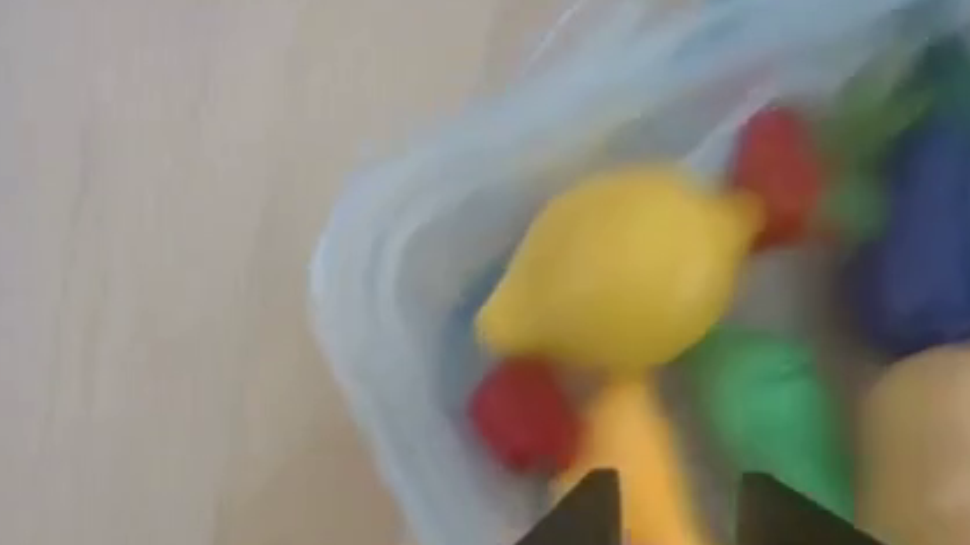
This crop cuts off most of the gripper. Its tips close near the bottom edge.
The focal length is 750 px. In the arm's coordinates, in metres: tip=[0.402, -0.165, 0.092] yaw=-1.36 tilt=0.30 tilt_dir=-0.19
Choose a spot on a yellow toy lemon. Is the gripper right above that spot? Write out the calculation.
Yellow toy lemon: at (618, 267)
Where the gripper would land: (607, 445)
Gap right in the image ≈ 0.001 m
Gap up in the image ≈ 0.039 m
Image right, in the arm's axes = (cos(yaw), sin(yaw)) = (cos(-1.36), sin(-1.36)) = (0.209, -0.978)
Image up, in the arm's axes = (-sin(yaw), cos(yaw)) = (0.978, 0.209)
Move = gap right × image right + gap up × image up = 0.001 × (0.209, -0.978) + 0.039 × (0.978, 0.209) = (0.038, 0.007) m
Target = tip + move = (0.402, -0.165) + (0.038, 0.007) = (0.440, -0.158) m
Distance to move = √(0.038² + 0.007²) = 0.039 m
Lined up (within 0.02 m)? 0.039 ≥ 0.02, so no
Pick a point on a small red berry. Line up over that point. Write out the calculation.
Small red berry: at (525, 413)
Where the gripper would land: (607, 445)
Gap right in the image ≈ -0.018 m
Gap up in the image ≈ 0.007 m
Image right, in the arm's axes = (cos(yaw), sin(yaw)) = (cos(-1.36), sin(-1.36)) = (0.209, -0.978)
Image up, in the arm's axes = (-sin(yaw), cos(yaw)) = (0.978, 0.209)
Move = gap right × image right + gap up × image up = -0.018 × (0.209, -0.978) + 0.007 × (0.978, 0.209) = (0.003, 0.019) m
Target = tip + move = (0.402, -0.165) + (0.003, 0.019) = (0.405, -0.146) m
Distance to move = √(0.003² + 0.019²) = 0.019 m
Lined up already (within 0.02 m)? 0.019 < 0.02, so yes
